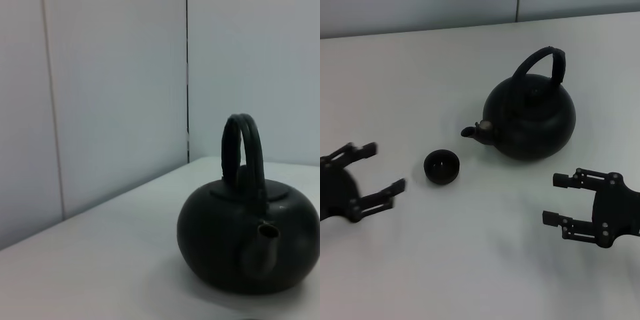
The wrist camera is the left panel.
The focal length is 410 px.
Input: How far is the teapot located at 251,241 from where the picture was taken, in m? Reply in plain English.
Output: The distance between the lens and the teapot located at 251,241 is 0.315 m.
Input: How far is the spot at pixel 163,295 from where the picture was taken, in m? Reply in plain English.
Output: The distance between the lens and the spot at pixel 163,295 is 0.367 m.
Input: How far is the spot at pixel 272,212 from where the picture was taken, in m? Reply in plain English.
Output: The distance between the lens and the spot at pixel 272,212 is 0.331 m.
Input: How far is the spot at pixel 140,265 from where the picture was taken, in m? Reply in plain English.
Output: The distance between the lens and the spot at pixel 140,265 is 0.425 m.
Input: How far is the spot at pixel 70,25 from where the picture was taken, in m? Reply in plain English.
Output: The distance between the lens and the spot at pixel 70,25 is 0.560 m.
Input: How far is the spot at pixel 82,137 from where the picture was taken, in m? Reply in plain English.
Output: The distance between the lens and the spot at pixel 82,137 is 0.601 m.
